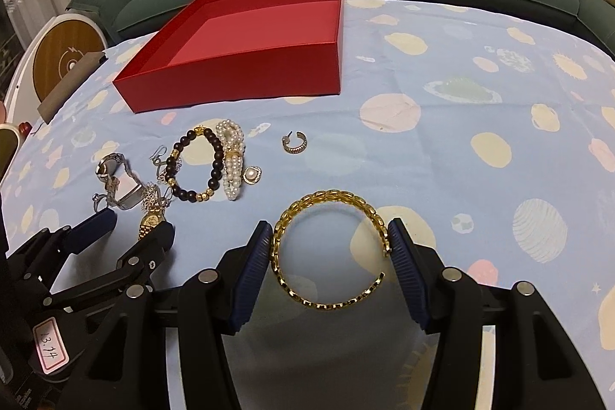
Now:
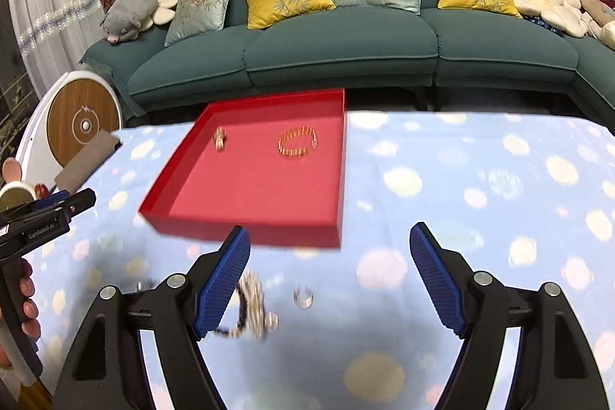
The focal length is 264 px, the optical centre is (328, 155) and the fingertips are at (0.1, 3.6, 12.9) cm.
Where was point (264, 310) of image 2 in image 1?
[244, 160]
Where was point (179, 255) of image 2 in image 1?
[153, 125]
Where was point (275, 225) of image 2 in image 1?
[265, 50]
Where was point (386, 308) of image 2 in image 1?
[400, 150]
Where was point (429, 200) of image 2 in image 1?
[437, 59]
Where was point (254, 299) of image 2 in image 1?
[232, 148]
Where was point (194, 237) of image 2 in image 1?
[171, 106]
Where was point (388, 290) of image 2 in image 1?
[400, 133]
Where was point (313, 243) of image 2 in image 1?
[308, 91]
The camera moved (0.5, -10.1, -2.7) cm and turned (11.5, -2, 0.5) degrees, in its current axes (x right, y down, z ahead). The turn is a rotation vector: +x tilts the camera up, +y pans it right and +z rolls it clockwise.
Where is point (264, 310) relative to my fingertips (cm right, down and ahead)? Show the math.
Same point in image 1: (244, 160)
Lens distortion: too large to triangulate
Depth ≈ 20.9 cm
Right of the camera ≈ -5.9 cm
Down from the camera ≈ 14.3 cm
From the fingertips = (right, down, depth) - fingertips = (-5.9, 14.3, 20.9) - (0.1, 3.6, 12.9) = (-6.0, 10.7, 8.0) cm
Between the fingers? no
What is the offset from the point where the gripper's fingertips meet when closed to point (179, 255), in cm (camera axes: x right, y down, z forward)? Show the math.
Same point in image 1: (153, 125)
Lens distortion: too large to triangulate
Depth ≈ 25.9 cm
Right of the camera ≈ -17.5 cm
Down from the camera ≈ 11.8 cm
From the fingertips = (right, down, depth) - fingertips = (-17.5, 11.8, 25.9) - (0.1, 3.6, 12.9) = (-17.6, 8.2, 13.0) cm
Between the fingers? no
